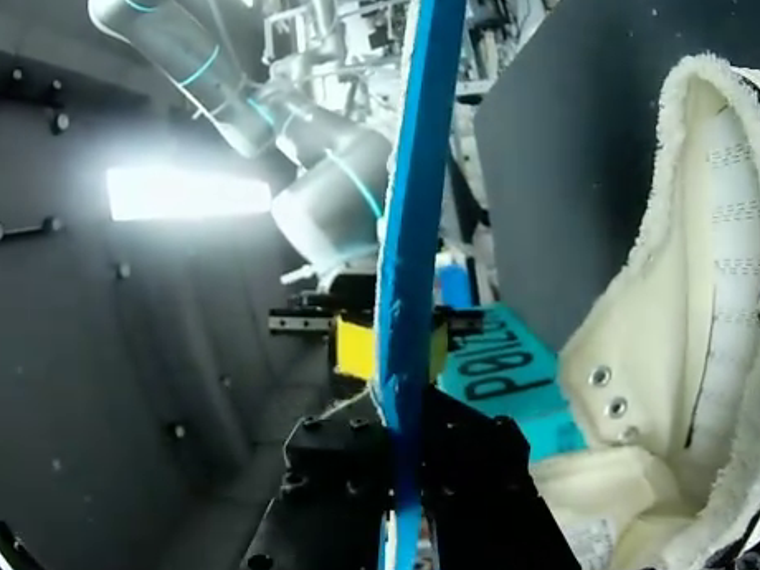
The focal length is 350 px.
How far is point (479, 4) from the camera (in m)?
1.70
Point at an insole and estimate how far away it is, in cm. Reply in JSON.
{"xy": [413, 189], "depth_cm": 6.7}
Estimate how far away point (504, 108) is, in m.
0.45
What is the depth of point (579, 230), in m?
0.30
